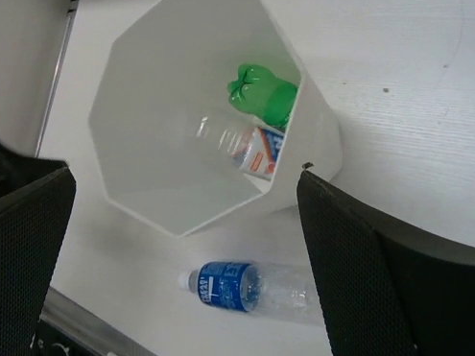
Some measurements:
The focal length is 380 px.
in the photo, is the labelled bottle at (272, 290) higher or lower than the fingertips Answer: In the photo, the labelled bottle at (272, 290) appears lower than the fingertips.
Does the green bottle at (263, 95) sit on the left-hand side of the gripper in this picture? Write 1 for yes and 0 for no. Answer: 0
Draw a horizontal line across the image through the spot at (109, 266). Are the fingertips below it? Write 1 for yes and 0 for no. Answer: 0.
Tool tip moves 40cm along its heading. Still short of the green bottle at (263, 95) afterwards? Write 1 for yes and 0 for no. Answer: 0
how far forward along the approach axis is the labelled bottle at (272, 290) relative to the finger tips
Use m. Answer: 0.081m ahead.
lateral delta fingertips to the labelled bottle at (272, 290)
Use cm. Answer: It comes to 10.7cm to the right.
